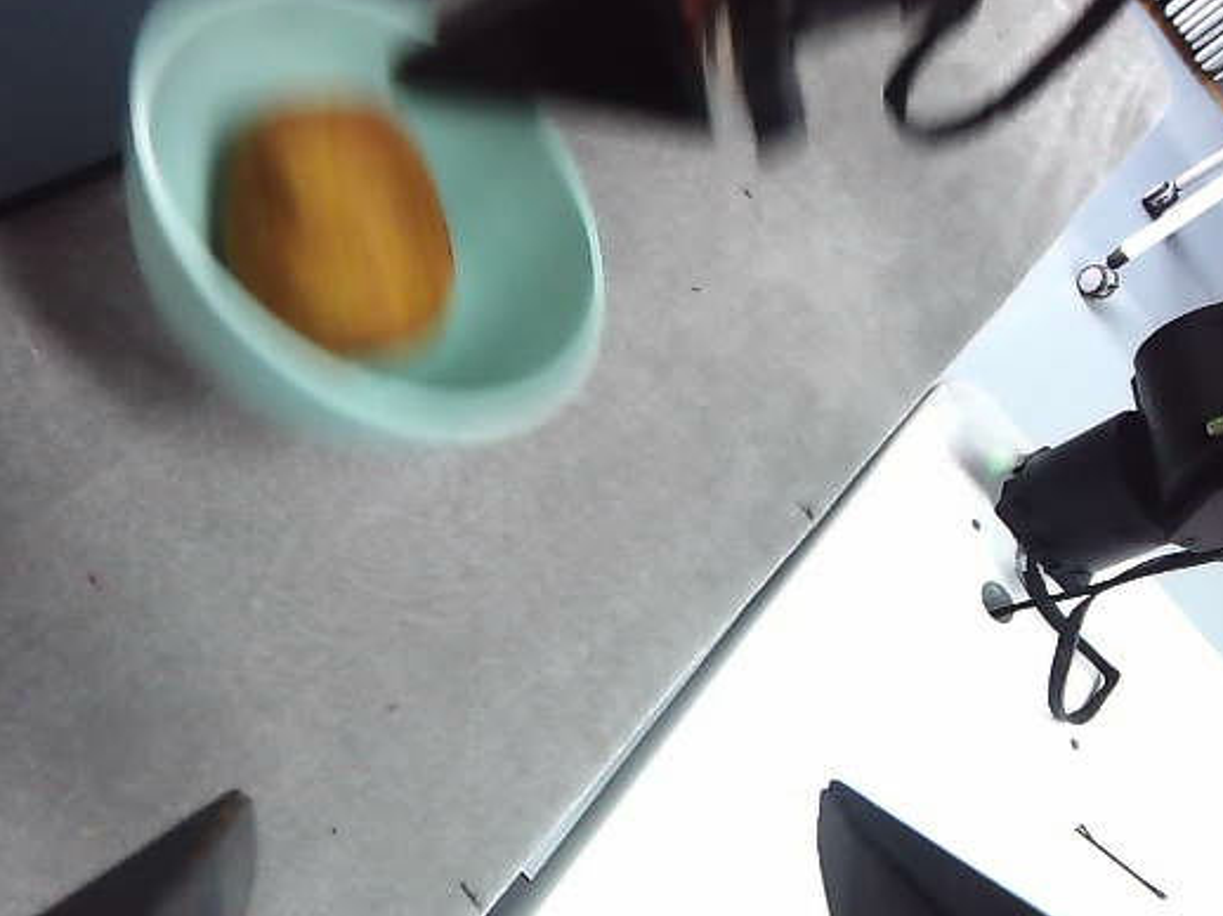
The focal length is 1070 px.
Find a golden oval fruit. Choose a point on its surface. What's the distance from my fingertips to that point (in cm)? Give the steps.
Where the fingertips would meet: pixel (548, 816), depth ~ 12.3 cm
Golden oval fruit: pixel (336, 227), depth ~ 29.8 cm
Forward = object depth - fingertip depth = 29.8 - 12.3 = 17.5 cm
Right of the fingertips ~ -5.7 cm
Down from the fingertips ~ -12.2 cm
Straight-line distance = sqrt(forward**2 + right**2 + down**2) = sqrt(17.5**2 + (-5.7)**2 + (-12.2)**2) = 22.1 cm
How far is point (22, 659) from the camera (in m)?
0.280
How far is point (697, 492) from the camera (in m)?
0.418
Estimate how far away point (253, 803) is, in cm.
29.6
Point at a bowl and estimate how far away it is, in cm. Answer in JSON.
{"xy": [546, 322], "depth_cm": 33.2}
